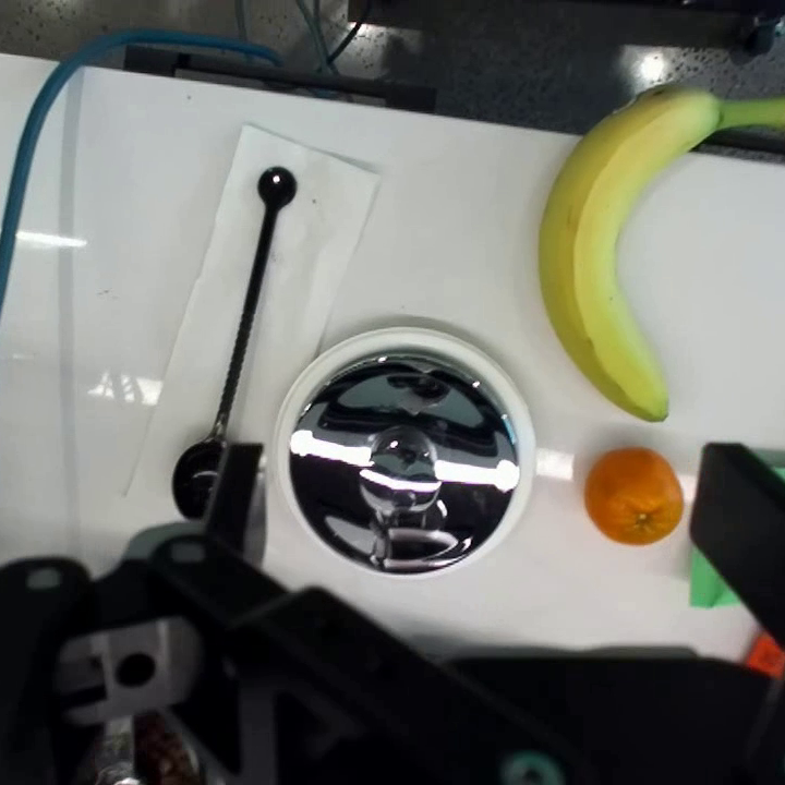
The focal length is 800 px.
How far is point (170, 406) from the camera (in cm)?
47.8
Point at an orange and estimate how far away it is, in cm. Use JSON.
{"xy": [633, 503], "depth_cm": 41.8}
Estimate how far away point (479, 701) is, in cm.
7.7
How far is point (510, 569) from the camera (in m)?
0.476
